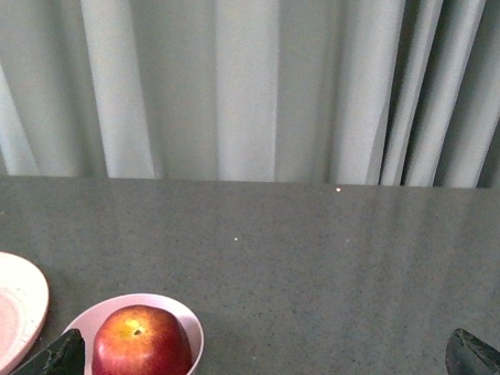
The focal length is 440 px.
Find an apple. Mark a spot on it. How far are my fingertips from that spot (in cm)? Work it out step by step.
Where the fingertips would meet: pixel (263, 342), depth ≈ 10.0 cm
Apple: pixel (142, 356), depth ≈ 33.6 cm
Ahead = object depth - fingertip depth = 33.6 - 10.0 = 23.6 cm
Right of the fingertips ≈ -7.4 cm
Down from the fingertips ≈ 6.4 cm
Total distance = √(ahead² + right² + down²) = √(23.6² + (-7.4)² + 6.4²) = 25.5 cm
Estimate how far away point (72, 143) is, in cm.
75.2
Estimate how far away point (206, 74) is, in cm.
66.7
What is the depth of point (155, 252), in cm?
56.8
